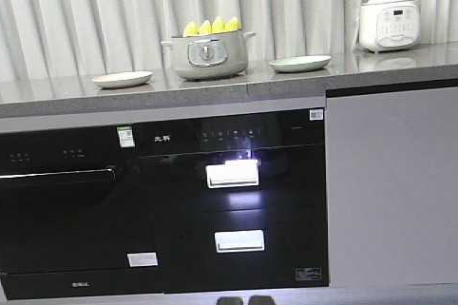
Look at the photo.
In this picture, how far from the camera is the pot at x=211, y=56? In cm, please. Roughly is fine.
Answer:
142
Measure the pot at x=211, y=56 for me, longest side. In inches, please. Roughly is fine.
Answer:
9
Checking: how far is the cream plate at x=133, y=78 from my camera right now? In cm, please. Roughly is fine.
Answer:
148
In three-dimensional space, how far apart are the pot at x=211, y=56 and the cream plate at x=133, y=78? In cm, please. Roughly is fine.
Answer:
26
